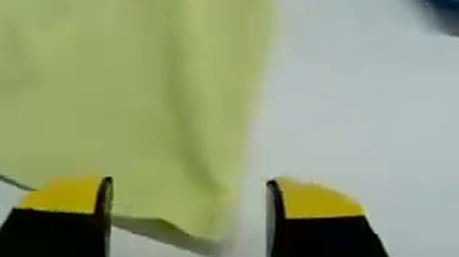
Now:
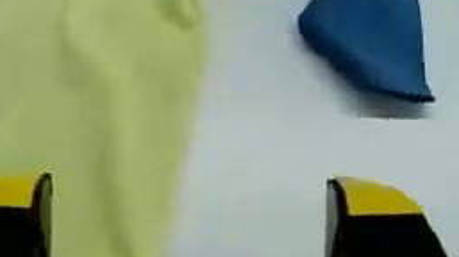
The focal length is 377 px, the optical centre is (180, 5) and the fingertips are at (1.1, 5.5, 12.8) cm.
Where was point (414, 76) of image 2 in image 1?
out of view
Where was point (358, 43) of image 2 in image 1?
out of view
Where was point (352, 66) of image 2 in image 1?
out of view
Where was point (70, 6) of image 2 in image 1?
out of view
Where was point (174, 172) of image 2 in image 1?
[251, 81]
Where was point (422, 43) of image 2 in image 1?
out of view
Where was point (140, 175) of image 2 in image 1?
[214, 84]
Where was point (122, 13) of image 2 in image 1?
out of view
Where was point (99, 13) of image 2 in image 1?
out of view
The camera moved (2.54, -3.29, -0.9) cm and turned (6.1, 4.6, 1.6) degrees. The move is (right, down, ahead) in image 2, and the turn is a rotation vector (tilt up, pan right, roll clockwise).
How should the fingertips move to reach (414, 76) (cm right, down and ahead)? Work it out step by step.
Match in image 1: out of view, so can't triangulate
Depth by eye: about 18.8 cm
Right of the camera: about 13.8 cm
Down from the camera: about 4.2 cm
From the fingertips = (right, down, depth) - fingertips = (13.8, 4.2, 18.8) - (1.1, 5.5, 12.8) = (12.7, -1.3, 6.0) cm
Would closing now pinch that exact spot? no
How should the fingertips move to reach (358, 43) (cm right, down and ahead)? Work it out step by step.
Match in image 1: out of view, so can't triangulate
Depth by eye: about 20.8 cm
Right of the camera: about 10.7 cm
Down from the camera: about 2.3 cm
From the fingertips = (right, down, depth) - fingertips = (10.7, 2.3, 20.8) - (1.1, 5.5, 12.8) = (9.6, -3.2, 8.0) cm
Would closing now pinch that exact spot? no
